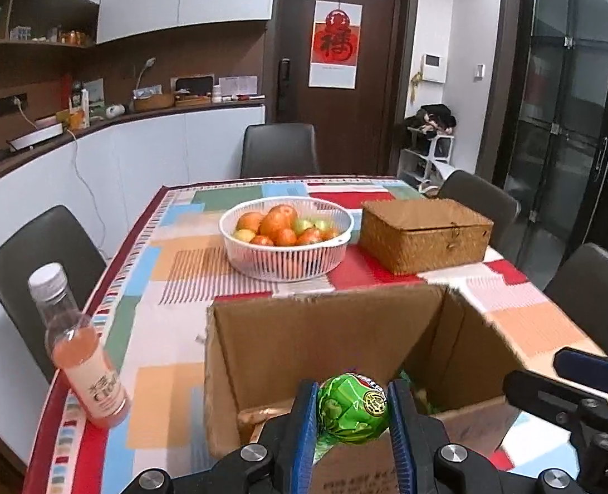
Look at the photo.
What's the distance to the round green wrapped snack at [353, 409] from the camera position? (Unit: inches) 4.1 in
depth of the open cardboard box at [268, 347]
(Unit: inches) 12.4 in
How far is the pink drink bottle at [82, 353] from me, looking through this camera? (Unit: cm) 28.5 cm
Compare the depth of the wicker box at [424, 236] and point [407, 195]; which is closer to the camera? the wicker box at [424, 236]
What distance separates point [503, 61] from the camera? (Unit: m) 1.536 m
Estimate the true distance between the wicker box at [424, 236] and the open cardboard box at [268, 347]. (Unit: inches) 15.7 in
